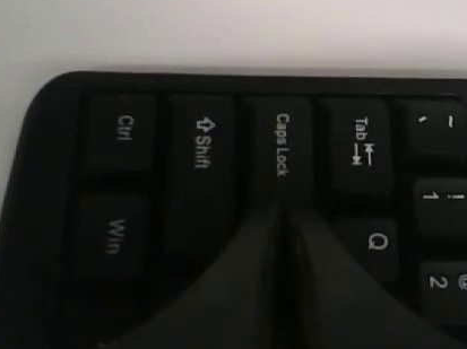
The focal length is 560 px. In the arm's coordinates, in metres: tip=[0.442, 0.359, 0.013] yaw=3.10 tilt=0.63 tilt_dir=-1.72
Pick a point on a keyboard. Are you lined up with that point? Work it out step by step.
Keyboard: at (449, 184)
Spot straight below the gripper: (273, 269)
Error right in the picture ≈ 0.039 m
Error up in the picture ≈ 0.020 m
Picture right, in the arm's axes = (cos(yaw), sin(yaw)) = (cos(3.10), sin(3.10)) = (-0.999, 0.042)
Picture up, in the arm's axes = (-sin(yaw), cos(yaw)) = (-0.042, -0.999)
Move = error right × picture right + error up × picture up = 0.039 × (-0.999, 0.042) + 0.020 × (-0.042, -0.999) = (-0.040, -0.018) m
Target = tip + move = (0.442, 0.359) + (-0.040, -0.018) = (0.402, 0.341) m
Length of the move = √((-0.040)² + (-0.018)²) = 0.044 m
Lined up (within 0.02 m)? 0.044 ≥ 0.02, so no
